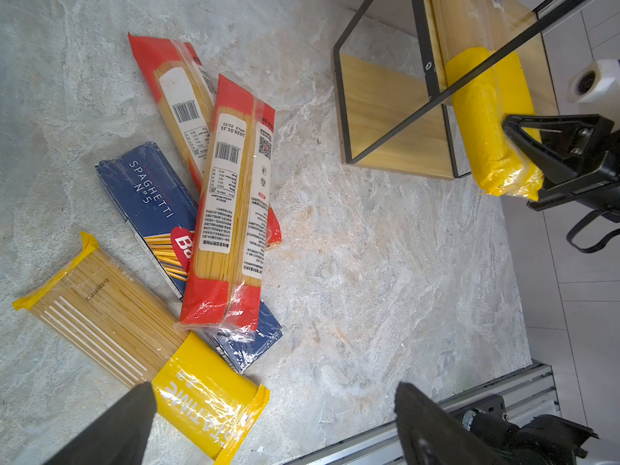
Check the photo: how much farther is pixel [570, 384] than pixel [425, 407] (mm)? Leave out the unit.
557

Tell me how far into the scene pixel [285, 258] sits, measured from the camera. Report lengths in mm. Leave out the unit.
378

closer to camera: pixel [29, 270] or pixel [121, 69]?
pixel [29, 270]

